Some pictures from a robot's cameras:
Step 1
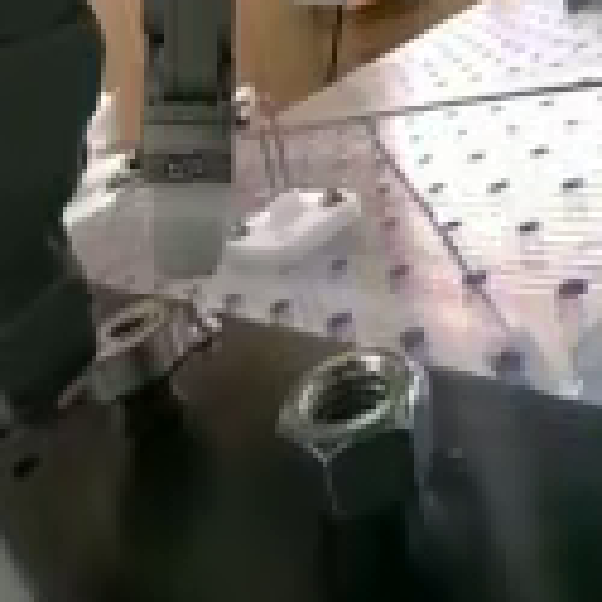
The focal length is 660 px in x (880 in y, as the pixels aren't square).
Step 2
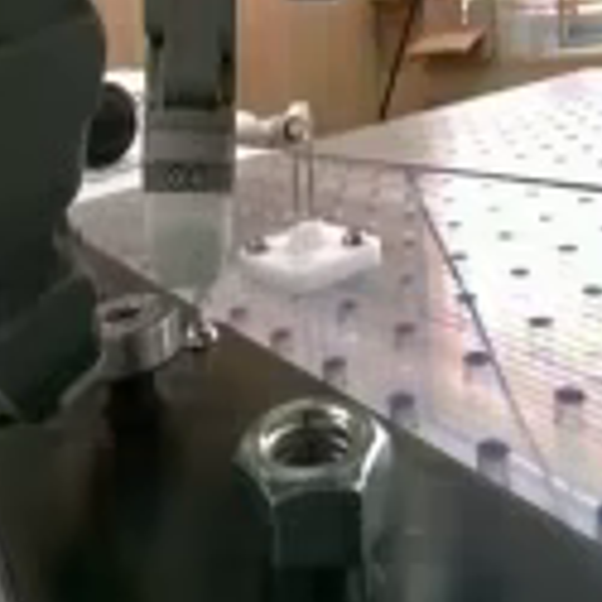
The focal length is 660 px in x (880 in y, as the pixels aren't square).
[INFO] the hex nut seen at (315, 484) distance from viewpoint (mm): 82
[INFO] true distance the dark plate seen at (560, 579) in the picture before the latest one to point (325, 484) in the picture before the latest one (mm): 29
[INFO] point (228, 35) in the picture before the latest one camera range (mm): 139
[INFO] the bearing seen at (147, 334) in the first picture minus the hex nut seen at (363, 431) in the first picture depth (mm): 54
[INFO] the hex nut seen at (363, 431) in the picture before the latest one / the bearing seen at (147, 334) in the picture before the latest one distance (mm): 67
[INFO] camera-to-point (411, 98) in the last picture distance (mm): 3337
